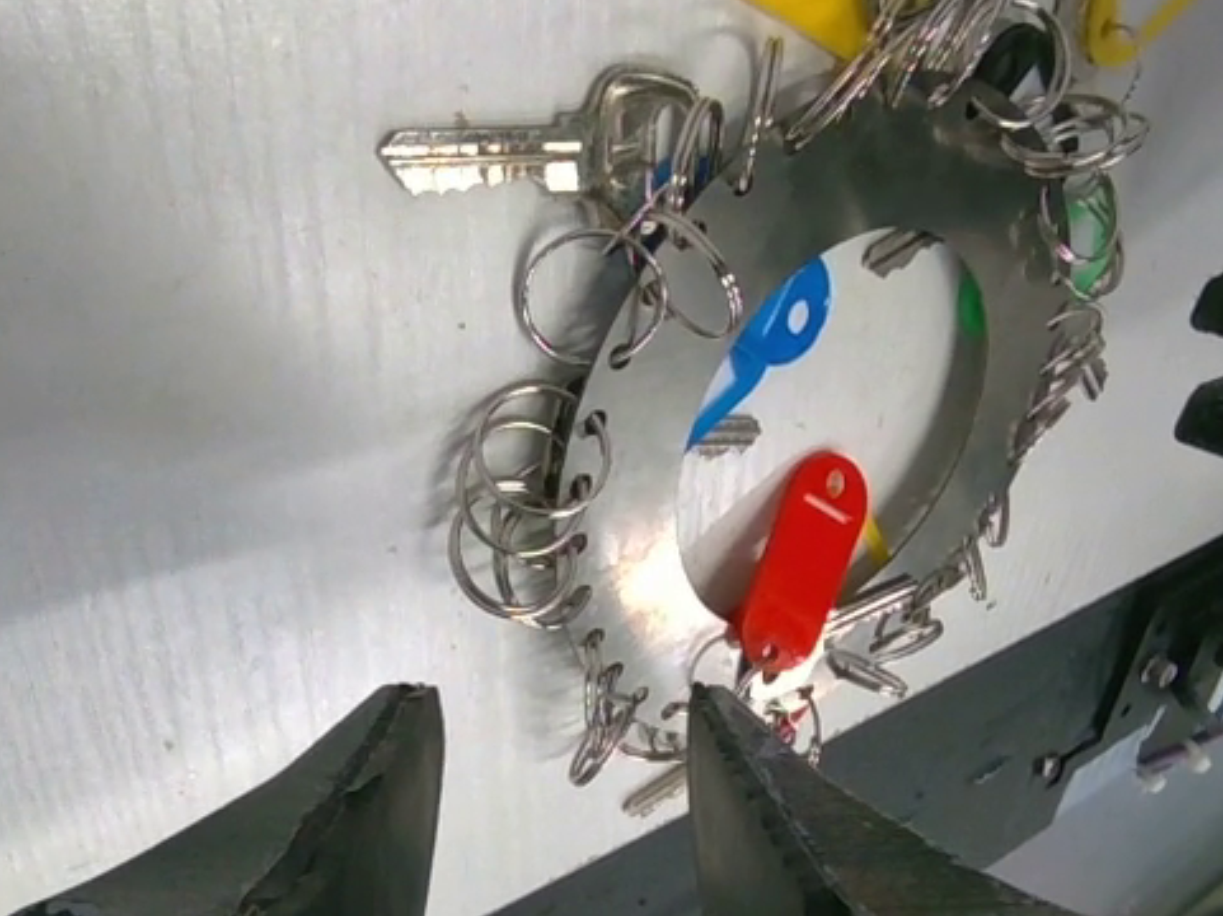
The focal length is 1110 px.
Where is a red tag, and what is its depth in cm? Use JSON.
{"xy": [822, 510], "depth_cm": 23.8}
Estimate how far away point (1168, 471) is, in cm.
35.4
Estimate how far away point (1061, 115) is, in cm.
22.0
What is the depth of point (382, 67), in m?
0.144
